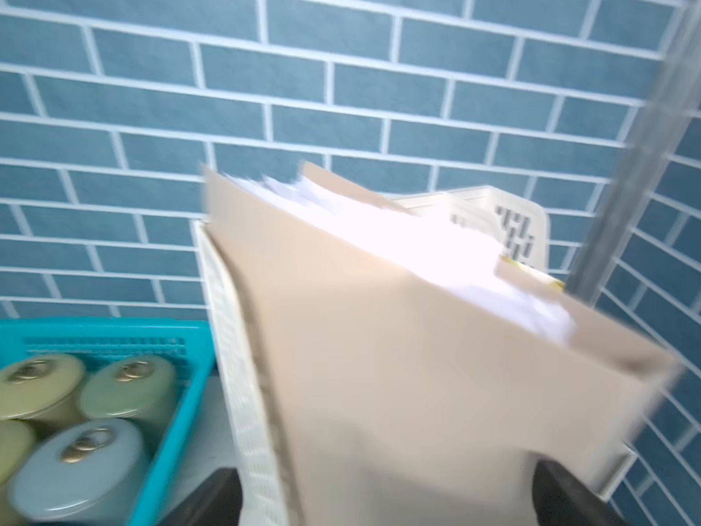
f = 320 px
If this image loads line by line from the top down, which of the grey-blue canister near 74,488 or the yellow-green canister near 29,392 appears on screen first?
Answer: The yellow-green canister
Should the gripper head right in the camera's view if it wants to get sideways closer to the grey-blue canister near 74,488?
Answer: No
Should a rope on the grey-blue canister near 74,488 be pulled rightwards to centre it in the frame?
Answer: Yes
